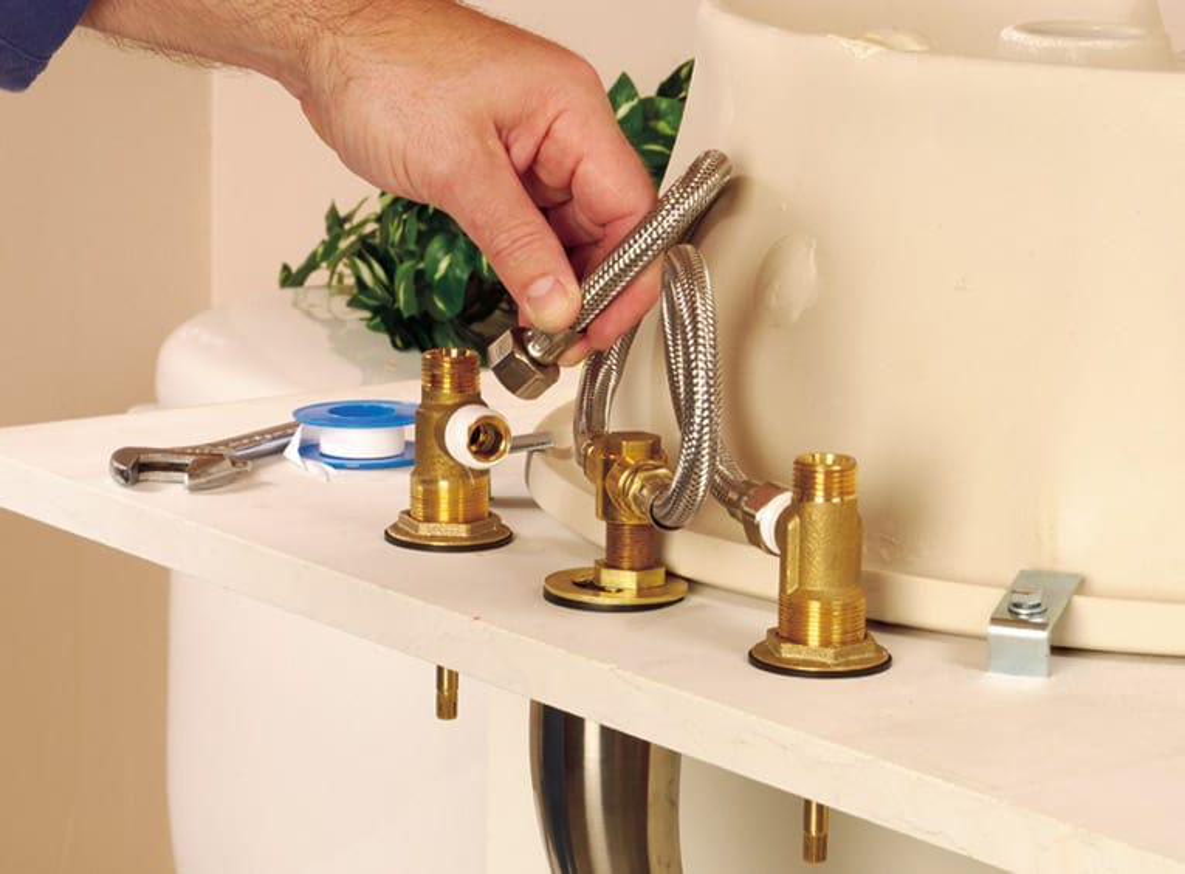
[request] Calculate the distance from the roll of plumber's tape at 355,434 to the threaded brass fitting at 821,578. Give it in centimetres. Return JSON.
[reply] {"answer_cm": 34}
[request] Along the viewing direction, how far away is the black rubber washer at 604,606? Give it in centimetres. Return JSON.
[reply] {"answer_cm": 109}
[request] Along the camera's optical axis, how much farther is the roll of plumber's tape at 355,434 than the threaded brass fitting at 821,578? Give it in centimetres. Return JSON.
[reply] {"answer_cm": 28}
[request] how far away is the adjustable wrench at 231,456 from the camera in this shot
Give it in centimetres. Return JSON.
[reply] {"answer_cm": 129}
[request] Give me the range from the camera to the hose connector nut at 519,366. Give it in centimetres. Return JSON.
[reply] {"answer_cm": 123}
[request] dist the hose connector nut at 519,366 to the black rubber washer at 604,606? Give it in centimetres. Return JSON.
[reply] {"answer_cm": 16}
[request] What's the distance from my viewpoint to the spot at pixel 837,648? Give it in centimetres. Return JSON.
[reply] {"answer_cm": 104}
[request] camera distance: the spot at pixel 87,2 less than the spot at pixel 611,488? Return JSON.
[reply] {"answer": false}
